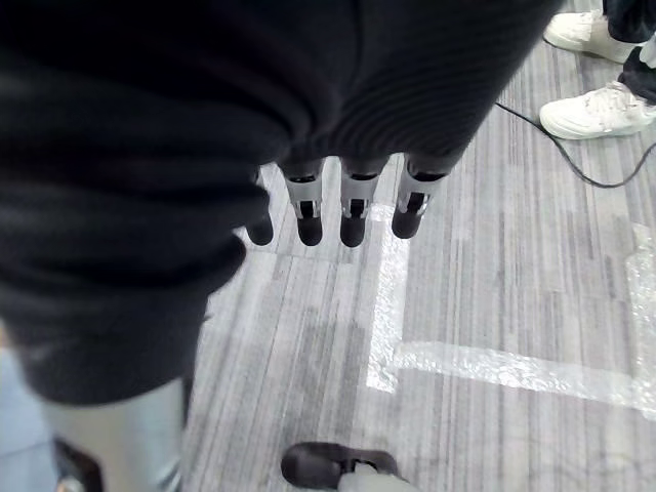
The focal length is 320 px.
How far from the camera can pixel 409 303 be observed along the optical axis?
1.998 feet

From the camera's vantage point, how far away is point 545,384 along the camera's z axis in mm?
554

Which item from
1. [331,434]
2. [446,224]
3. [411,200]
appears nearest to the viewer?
[411,200]

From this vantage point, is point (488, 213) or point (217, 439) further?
point (488, 213)

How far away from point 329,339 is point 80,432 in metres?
0.528

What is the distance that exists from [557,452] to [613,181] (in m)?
0.555

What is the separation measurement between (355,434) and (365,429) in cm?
1.8

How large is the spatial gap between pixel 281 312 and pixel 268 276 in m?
0.079

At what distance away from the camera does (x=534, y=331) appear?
58.3 cm

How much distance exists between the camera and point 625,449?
0.514m

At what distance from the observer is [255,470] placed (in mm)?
531

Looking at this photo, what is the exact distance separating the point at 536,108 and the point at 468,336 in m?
0.577

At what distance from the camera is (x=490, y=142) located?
0.733 metres

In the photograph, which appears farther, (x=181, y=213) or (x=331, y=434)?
(x=331, y=434)

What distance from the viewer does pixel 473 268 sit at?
62.9cm

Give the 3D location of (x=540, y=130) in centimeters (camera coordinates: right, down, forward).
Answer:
(51.9, -30.1, 73.8)

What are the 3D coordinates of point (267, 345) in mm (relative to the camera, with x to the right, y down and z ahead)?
(-85, 155, 600)

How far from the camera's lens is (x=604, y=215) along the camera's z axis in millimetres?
655

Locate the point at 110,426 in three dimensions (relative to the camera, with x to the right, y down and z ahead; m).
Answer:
(-0.053, 0.043, 0.085)

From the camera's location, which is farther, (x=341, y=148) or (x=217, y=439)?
(x=217, y=439)

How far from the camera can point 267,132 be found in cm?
6.1

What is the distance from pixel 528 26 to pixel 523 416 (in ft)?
2.118

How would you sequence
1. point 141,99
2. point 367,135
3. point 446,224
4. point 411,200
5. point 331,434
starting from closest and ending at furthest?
point 141,99
point 367,135
point 411,200
point 331,434
point 446,224
